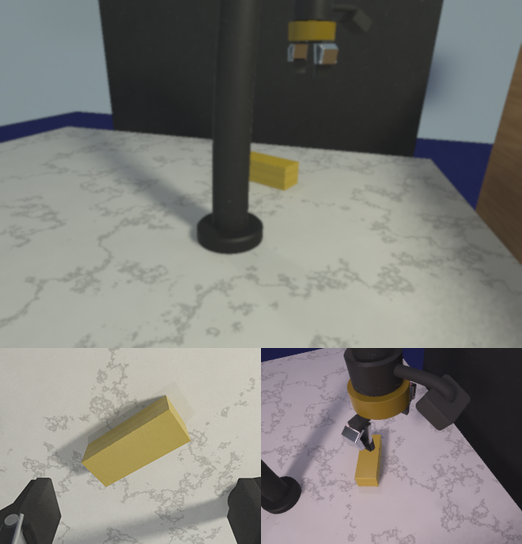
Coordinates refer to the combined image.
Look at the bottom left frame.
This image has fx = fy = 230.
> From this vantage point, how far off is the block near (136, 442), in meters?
Roughly 0.283 meters
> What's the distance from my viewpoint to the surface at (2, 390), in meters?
Roughly 0.303 meters
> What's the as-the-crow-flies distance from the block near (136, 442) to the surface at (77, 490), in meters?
Roughly 0.164 meters
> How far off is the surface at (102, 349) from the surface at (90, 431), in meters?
Roughly 0.112 meters
